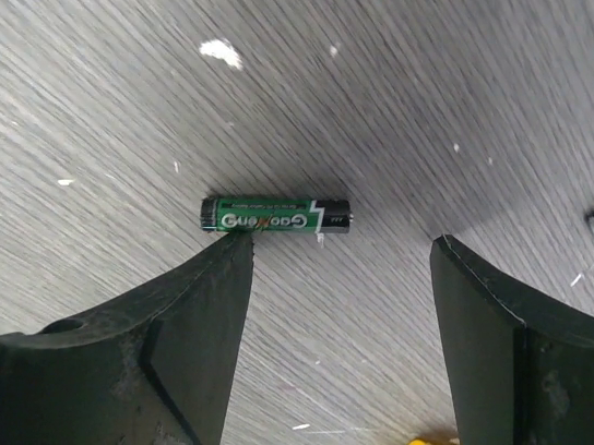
The side of the gripper that the small dark green cylindrical battery @ (229, 215) is on is the left.
